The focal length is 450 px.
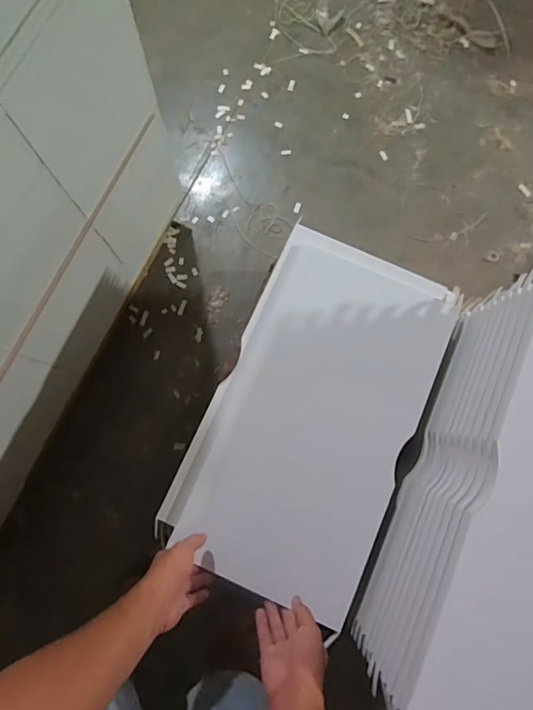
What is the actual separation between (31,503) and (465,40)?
2.037m

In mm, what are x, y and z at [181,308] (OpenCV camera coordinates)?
(-254, -139, 1347)

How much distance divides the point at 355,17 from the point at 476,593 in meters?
1.737

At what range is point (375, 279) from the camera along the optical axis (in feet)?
2.596

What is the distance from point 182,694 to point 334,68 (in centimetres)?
176.5

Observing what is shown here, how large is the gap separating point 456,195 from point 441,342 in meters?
0.867

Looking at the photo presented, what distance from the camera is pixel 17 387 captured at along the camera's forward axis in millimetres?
902

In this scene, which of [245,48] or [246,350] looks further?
[245,48]

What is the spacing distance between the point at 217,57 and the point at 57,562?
1.646 metres

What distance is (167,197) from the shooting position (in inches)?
47.99

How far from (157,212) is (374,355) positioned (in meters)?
0.746

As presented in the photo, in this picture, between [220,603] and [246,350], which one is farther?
[220,603]

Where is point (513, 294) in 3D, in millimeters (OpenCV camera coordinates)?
(373, -91, 678)

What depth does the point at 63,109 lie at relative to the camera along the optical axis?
2.266 feet

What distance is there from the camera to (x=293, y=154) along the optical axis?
55.79 inches

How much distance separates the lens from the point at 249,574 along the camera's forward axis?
2.374ft

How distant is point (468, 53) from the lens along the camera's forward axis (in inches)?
61.08

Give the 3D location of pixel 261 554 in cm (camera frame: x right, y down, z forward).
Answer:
(-0.7, 32.0, 73.4)

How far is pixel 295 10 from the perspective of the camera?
1.530 metres

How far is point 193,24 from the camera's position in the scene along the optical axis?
1509 millimetres

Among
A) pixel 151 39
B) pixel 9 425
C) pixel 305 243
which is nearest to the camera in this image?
pixel 305 243

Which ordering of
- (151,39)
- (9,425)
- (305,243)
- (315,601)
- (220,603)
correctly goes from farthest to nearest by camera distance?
(151,39)
(220,603)
(9,425)
(305,243)
(315,601)
